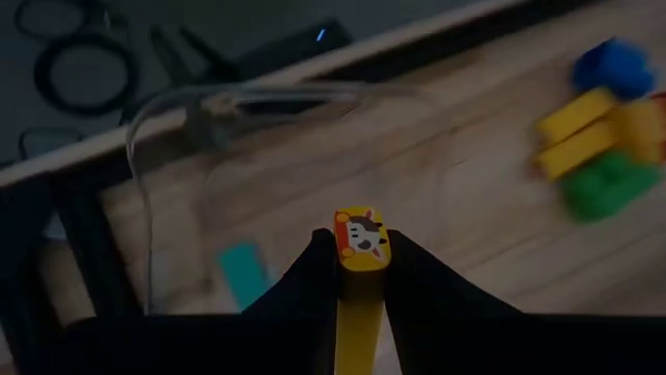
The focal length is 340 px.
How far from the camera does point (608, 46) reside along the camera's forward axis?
0.296 metres

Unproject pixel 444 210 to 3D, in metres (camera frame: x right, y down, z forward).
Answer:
(0.094, 0.017, 0.290)

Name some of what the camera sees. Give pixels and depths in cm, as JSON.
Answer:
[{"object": "teal block", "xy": [241, 273], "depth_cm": 25.1}, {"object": "long yellow block", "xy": [358, 273], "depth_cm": 8.1}]

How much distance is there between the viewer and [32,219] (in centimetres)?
23.6

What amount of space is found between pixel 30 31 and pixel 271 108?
1350 mm

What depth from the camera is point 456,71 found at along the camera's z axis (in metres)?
0.311

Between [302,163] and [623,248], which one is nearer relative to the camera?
[302,163]

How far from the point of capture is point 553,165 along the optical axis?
0.292m

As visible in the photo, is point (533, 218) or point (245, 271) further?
point (533, 218)

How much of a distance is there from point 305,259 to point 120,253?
0.238 meters

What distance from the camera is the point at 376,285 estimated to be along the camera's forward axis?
84 millimetres

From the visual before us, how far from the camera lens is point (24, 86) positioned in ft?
3.586

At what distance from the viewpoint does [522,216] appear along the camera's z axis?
11.72 inches

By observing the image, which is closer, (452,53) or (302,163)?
(302,163)

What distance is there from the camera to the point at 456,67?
31.1cm

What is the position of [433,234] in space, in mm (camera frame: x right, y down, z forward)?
(83, 37, 286)

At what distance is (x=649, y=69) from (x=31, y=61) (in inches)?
60.97

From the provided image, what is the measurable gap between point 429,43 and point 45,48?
1371mm
